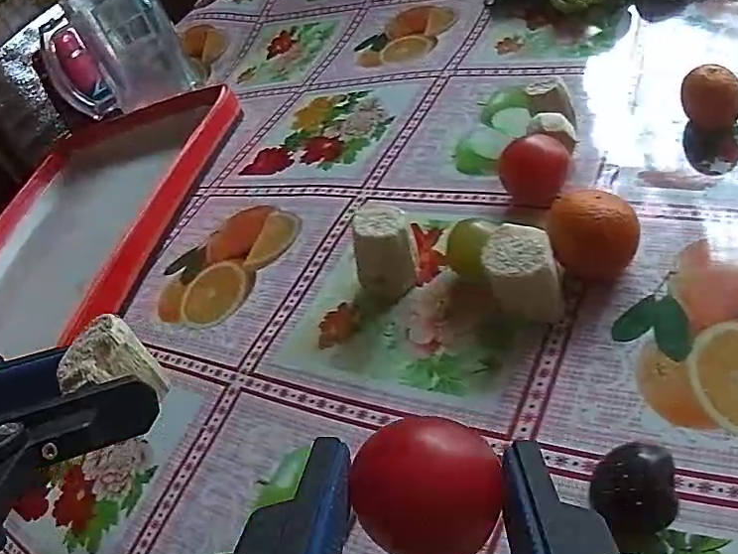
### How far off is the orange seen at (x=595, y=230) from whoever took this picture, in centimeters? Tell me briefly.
In camera coordinates, the orange seen at (x=595, y=230) has a depth of 21.7 centimeters.

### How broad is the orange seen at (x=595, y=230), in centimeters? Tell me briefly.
The breadth of the orange seen at (x=595, y=230) is about 3.5 centimeters.

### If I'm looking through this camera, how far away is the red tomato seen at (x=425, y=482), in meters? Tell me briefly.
The estimated depth of the red tomato seen at (x=425, y=482) from the camera is 0.111 meters.

